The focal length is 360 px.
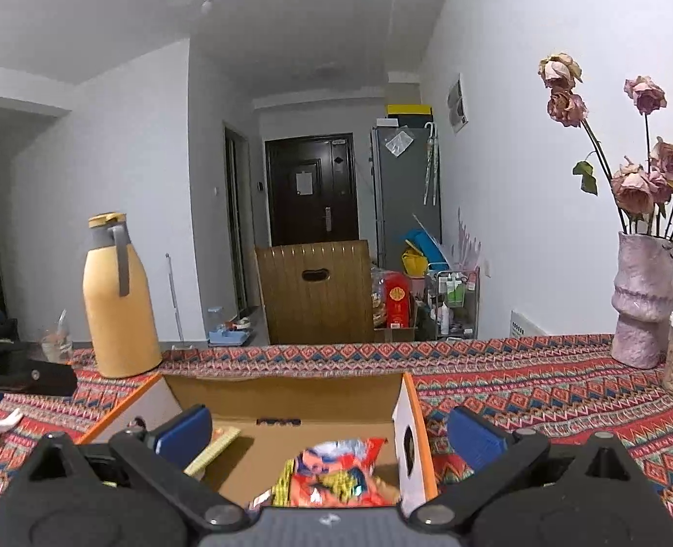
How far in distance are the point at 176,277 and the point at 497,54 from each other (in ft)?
8.90

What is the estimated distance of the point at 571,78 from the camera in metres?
0.43

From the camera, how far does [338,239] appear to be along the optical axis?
4.93 meters

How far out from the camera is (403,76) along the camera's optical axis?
11.216ft

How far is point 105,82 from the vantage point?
8.312 feet

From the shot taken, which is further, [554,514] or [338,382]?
[338,382]

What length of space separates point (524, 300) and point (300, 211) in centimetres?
386.8

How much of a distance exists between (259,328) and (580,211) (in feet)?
9.94

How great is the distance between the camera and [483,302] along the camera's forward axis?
1.93 meters

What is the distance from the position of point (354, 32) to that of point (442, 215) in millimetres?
1863

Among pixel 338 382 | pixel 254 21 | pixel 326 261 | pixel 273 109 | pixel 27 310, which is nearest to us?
pixel 338 382

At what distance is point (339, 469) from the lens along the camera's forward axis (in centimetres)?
25.8

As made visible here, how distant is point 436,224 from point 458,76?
4.388 feet

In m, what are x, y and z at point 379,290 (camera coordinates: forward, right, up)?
(2.005, 0.237, -0.092)

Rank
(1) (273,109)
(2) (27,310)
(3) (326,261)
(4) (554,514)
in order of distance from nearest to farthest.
(4) (554,514) < (3) (326,261) < (2) (27,310) < (1) (273,109)

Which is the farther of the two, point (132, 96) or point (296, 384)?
point (132, 96)

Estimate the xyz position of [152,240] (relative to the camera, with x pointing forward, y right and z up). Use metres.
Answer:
(2.745, -1.528, 0.313)

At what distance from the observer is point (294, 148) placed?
15.558 feet

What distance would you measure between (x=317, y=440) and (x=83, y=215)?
338.2cm

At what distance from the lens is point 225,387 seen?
1.412 ft

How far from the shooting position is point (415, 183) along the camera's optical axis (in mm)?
2997

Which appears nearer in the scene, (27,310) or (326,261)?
(326,261)

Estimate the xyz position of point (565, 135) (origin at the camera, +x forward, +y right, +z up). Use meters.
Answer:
(0.935, 0.726, 0.472)
